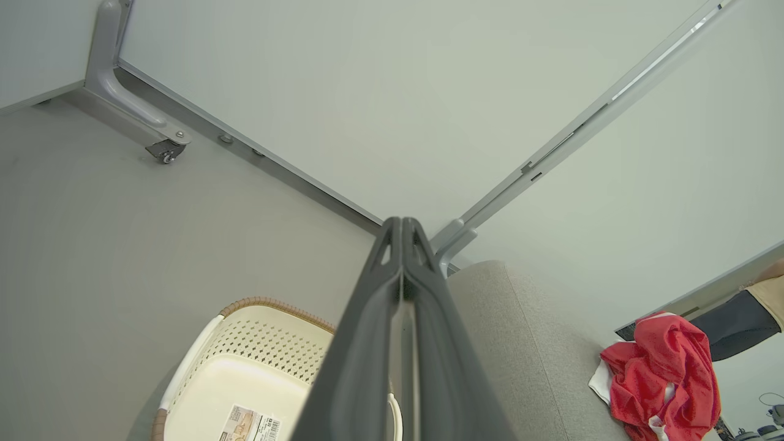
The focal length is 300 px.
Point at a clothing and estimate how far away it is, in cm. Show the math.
Position in the image: (664, 382)
Edge pixels: (609, 392), (713, 370)
Apparent span = sqrt((713 - 609)**2 + (392 - 370)**2) = 106 px
Real span ~ 17.0 cm
Distance from the camera = focal length * real span / apparent span = 300 * 17.0 / 106 = 48.1 cm
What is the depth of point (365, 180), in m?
0.852
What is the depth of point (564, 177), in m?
0.854
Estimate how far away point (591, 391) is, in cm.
47.4
